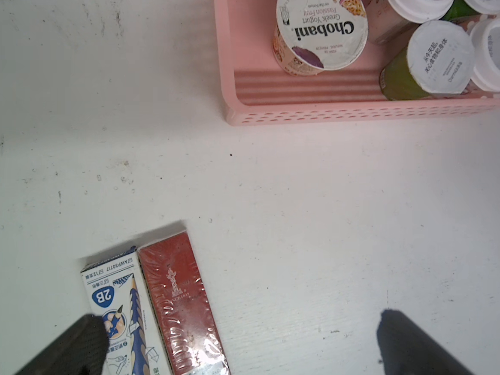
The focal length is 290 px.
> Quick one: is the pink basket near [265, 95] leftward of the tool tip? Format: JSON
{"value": false}
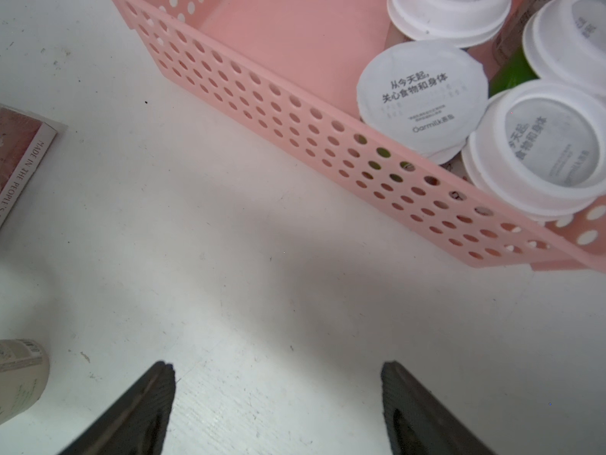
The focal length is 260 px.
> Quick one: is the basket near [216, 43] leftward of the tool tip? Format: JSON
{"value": true}
